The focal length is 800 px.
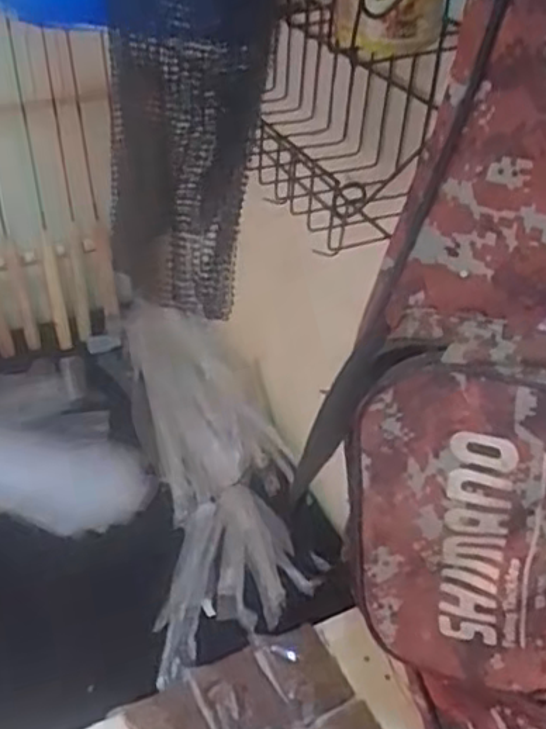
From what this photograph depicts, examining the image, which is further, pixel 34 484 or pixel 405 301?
pixel 34 484

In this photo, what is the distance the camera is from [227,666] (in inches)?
30.15

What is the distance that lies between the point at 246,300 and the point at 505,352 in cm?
54.5

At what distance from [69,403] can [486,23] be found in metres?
0.79

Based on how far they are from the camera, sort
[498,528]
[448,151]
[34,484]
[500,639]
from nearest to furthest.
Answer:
[448,151] < [498,528] < [500,639] < [34,484]

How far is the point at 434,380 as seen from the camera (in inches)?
15.82

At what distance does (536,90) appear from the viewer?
33.5 centimetres

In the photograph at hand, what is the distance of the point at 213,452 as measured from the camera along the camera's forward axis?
3.028 feet

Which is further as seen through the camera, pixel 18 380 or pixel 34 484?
pixel 18 380

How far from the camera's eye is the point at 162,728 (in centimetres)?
70.8

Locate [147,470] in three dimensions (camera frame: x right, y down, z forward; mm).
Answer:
(-150, 126, 955)

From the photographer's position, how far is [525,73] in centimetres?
33.8

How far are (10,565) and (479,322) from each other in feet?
2.27

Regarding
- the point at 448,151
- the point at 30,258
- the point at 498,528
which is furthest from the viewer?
the point at 30,258

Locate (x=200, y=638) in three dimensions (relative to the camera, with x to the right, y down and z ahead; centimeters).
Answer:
(-7.0, 26.5, 78.8)

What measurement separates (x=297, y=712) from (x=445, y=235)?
504mm

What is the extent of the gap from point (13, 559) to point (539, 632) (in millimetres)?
631

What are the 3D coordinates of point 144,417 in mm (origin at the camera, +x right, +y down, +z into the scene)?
(-164, 67, 1016)

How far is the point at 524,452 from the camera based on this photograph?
0.39 m

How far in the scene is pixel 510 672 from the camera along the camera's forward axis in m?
0.47

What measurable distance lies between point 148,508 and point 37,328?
0.39m

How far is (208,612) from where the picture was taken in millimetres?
807

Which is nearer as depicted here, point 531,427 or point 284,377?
point 531,427
